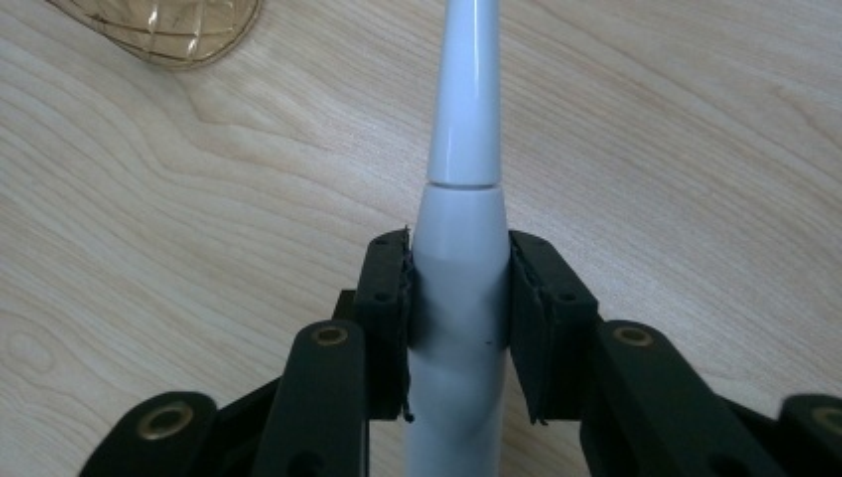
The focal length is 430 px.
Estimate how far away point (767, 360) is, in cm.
14.0
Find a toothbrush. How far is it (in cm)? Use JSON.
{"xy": [459, 239], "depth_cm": 8.6}
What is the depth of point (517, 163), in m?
0.159
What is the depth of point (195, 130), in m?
0.180
